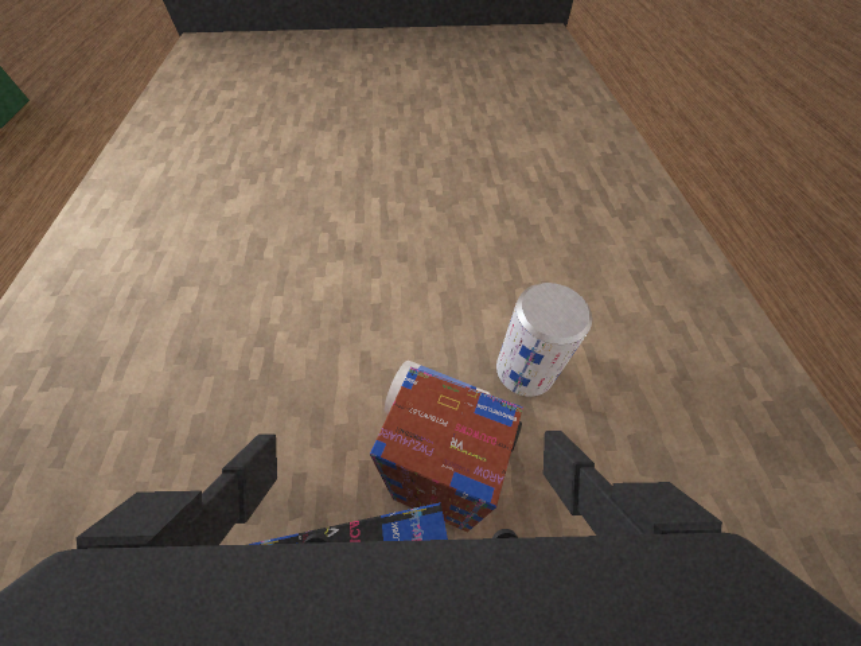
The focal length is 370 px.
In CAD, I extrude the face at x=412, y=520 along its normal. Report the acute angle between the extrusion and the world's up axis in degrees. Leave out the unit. 0
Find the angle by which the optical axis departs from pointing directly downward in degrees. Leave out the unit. 33
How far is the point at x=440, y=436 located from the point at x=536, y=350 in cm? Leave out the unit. 14.8
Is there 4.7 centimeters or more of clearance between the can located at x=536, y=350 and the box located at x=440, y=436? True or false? True
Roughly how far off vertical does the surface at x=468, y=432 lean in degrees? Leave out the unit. 90
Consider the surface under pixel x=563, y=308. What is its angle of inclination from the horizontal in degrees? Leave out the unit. 0
